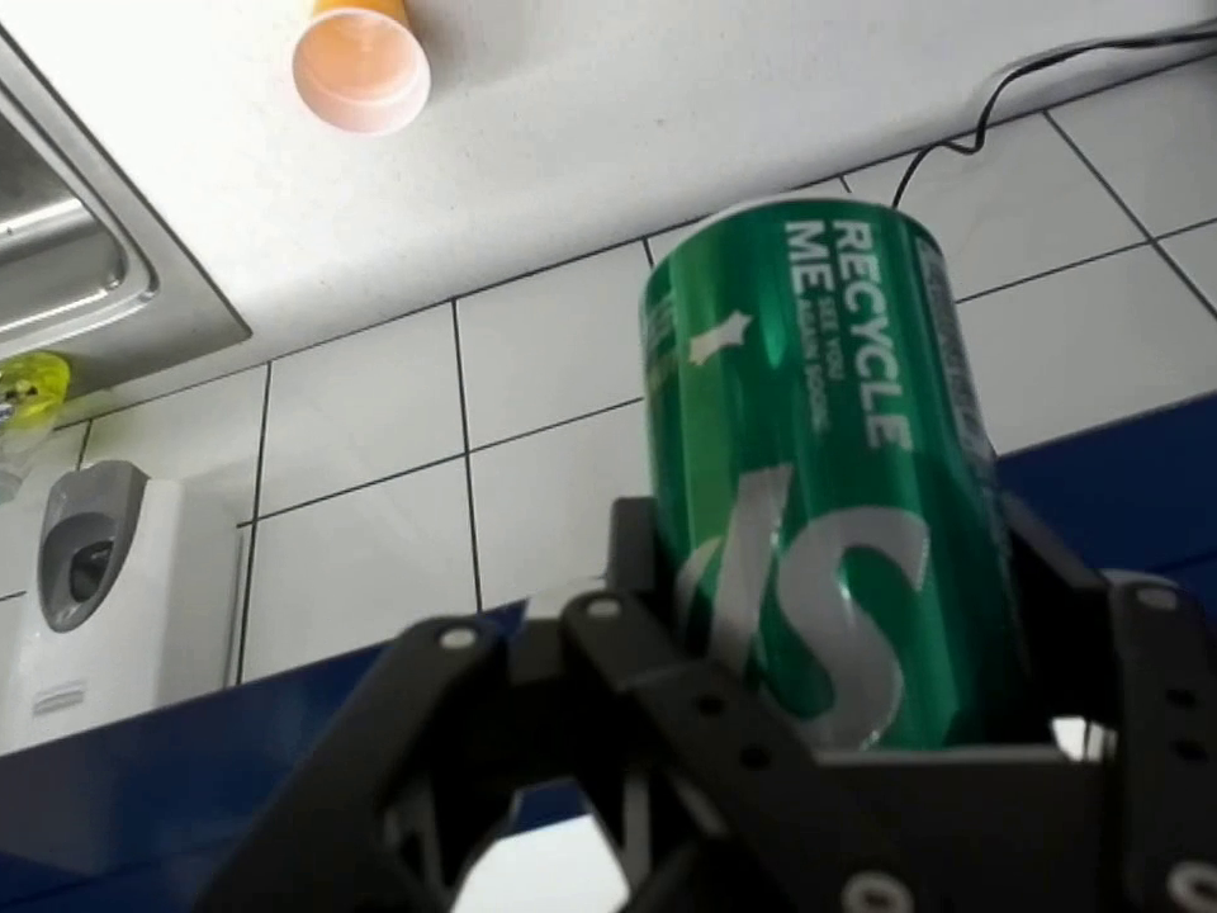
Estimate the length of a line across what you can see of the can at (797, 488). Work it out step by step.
Real size ≈ 5.2 cm
Opposite edges: (660, 514), (994, 453)
Size in the image = √((994 - 660)² + (514 - 453)²) = 340 px
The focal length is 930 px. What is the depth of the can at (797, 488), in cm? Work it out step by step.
Distance from the camera = focal length × real size / size in the image = 930 × 5.2 / 340 = 14.2 cm
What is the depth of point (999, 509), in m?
0.139
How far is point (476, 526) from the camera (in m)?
0.770
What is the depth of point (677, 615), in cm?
13.6
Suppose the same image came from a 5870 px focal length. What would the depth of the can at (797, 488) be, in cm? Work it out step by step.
Distance from the camera = focal length × real size / size in the image = 5870 × 5.2 / 340 = 89.8 cm
